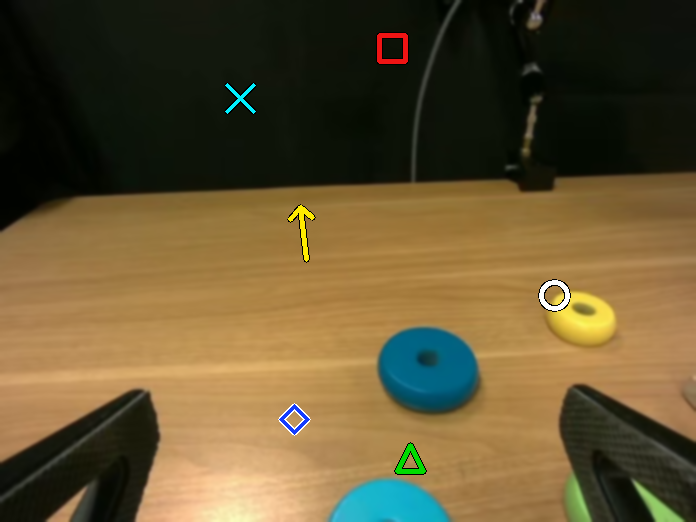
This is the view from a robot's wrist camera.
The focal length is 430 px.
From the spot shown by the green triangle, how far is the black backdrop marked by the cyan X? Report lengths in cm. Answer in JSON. {"answer_cm": 56.3}
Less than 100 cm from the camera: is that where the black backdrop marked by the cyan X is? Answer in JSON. {"answer": true}
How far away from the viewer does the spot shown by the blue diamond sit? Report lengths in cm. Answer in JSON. {"answer_cm": 26.8}
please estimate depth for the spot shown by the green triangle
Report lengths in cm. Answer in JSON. {"answer_cm": 24.2}
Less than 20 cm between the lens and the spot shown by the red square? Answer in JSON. {"answer": false}
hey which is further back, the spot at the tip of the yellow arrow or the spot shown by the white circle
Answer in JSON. {"answer": "spot at the tip of the yellow arrow"}
